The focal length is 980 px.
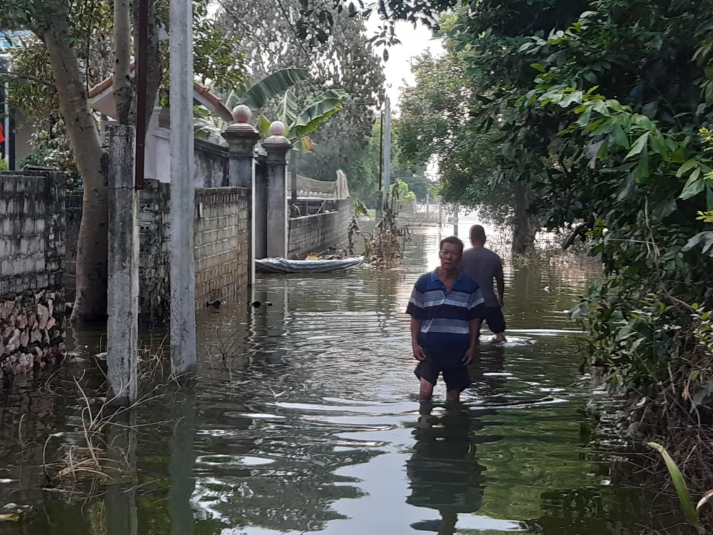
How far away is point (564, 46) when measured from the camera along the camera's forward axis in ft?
24.7

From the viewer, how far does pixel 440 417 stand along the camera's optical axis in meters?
8.66

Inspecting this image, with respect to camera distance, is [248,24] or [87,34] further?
[248,24]

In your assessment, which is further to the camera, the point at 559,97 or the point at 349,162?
the point at 349,162

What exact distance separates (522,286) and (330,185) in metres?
22.9

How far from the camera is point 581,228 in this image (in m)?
8.59

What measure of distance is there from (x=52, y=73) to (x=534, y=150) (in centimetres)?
837

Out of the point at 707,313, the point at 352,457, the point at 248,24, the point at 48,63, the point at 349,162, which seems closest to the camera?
the point at 707,313

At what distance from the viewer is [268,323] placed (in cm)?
1502

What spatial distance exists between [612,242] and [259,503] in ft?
10.0

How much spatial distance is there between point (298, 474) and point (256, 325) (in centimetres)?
819

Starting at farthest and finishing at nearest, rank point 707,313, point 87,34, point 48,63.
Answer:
point 48,63 > point 87,34 > point 707,313

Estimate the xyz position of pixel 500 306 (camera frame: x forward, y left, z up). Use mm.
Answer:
(12484, -1842, -498)

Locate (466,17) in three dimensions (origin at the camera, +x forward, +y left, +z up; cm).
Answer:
(1020, -115, 261)

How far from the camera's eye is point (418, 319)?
858 centimetres

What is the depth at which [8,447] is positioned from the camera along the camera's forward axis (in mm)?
7379

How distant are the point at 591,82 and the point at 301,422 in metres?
3.70

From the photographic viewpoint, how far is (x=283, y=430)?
320 inches

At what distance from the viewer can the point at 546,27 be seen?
9477 millimetres

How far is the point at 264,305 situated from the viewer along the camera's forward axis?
17.5 m

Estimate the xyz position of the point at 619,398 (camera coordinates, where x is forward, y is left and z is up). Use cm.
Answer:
(938, -252, -125)

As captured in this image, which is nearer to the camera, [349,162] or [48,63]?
[48,63]

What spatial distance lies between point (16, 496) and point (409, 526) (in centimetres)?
249
